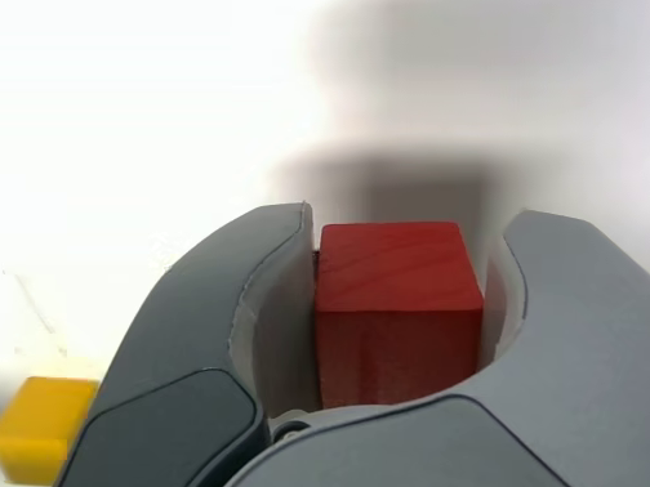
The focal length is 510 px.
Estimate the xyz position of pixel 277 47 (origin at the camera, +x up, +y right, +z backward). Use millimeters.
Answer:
(71, -17, -182)

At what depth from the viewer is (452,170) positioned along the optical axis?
0.205 m

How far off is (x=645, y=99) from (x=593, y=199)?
4.1 centimetres

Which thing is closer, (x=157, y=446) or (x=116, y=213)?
(x=157, y=446)

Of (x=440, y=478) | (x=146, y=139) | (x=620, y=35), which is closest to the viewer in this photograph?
(x=440, y=478)

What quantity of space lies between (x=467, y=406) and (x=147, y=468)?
4.1 cm

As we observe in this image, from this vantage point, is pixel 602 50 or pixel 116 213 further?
pixel 116 213

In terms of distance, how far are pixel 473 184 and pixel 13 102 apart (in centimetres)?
18.6

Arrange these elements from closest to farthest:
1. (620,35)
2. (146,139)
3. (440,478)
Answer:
(440,478), (620,35), (146,139)

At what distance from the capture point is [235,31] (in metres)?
0.179

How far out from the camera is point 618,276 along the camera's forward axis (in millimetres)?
81

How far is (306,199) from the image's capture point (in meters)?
0.213

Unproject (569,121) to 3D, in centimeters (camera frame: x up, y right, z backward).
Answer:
(4.6, 9.2, -19.3)

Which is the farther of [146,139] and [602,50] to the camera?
[146,139]

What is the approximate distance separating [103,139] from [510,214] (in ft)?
0.559

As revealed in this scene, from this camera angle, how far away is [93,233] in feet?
0.734

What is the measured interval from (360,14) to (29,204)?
0.161m

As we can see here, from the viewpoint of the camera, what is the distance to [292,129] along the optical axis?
7.76 inches

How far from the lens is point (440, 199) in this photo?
0.211 m

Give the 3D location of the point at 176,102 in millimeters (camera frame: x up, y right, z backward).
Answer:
(54, -57, -193)

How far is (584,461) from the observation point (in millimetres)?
55

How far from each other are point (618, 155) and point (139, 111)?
18.8 cm

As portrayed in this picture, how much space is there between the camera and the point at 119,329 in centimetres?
25.2
